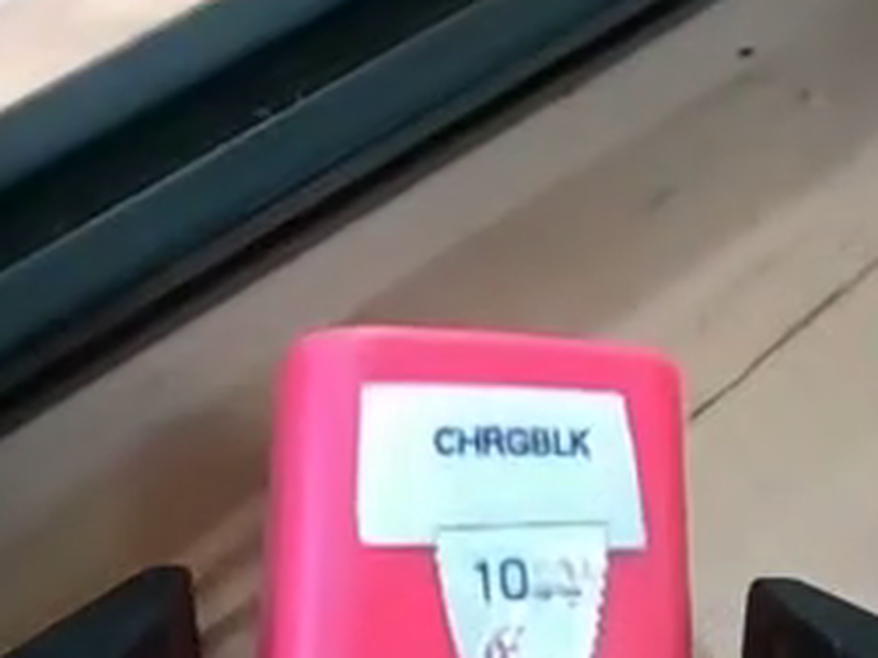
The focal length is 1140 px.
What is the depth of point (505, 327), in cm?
11.3
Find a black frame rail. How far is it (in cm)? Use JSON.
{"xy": [113, 159], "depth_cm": 9.9}
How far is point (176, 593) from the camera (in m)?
0.101
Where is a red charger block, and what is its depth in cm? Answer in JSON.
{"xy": [470, 596], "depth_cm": 8.3}
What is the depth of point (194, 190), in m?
0.102
